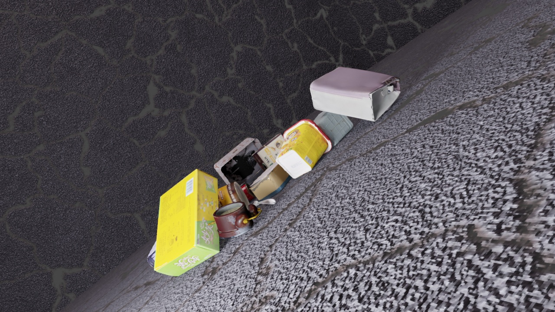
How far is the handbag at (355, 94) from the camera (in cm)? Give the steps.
Opposite edges: (311, 83), (395, 100)
Actual size ≈ 23.1 cm
Size in the image = √((395 − 311)² + (100 − 83)²) = 86 px
Focal length ≈ 400 px
Distance from the camera = focal length × actual size / size in the image = 400 × 23.1 / 86 = 107.4 cm
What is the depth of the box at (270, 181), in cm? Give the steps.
Opposite edges: (256, 197), (284, 170)
Actual size ≈ 11.0 cm
Size in the image = √((284 − 256)² + (197 − 170)²) = 39 px
Distance from the camera = focal length × actual size / size in the image = 400 × 11.0 / 39 = 112.8 cm
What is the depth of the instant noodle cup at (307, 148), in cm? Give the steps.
Opposite edges: (320, 128), (281, 167)
Actual size ≈ 14.5 cm
Size in the image = √((320 − 281)² + (167 − 128)²) = 55 px
Distance from the camera = focal length × actual size / size in the image = 400 × 14.5 / 55 = 105.5 cm
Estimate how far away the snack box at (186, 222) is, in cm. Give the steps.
Opposite edges: (193, 171), (185, 272)
Actual size ≈ 24.4 cm
Size in the image = √((193 − 185)² + (272 − 171)²) = 101 px
Distance from the camera = focal length × actual size / size in the image = 400 × 24.4 / 101 = 96.6 cm
